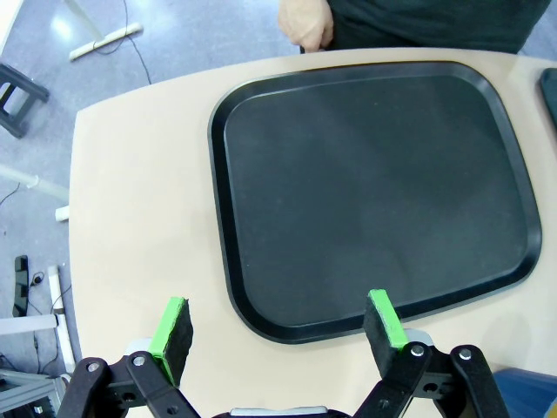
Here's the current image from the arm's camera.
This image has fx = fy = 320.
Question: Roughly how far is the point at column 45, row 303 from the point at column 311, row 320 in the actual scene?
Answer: 149.8 cm

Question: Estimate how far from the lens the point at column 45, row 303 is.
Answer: 117.9 cm

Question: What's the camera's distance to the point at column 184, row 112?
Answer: 32.7 cm

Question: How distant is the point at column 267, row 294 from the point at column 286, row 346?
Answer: 5.3 cm

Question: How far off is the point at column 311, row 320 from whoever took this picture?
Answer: 27.7 cm

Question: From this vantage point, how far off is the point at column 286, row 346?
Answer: 27.8 cm

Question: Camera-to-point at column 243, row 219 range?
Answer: 29.8 cm

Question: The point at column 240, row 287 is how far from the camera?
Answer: 28.3 cm

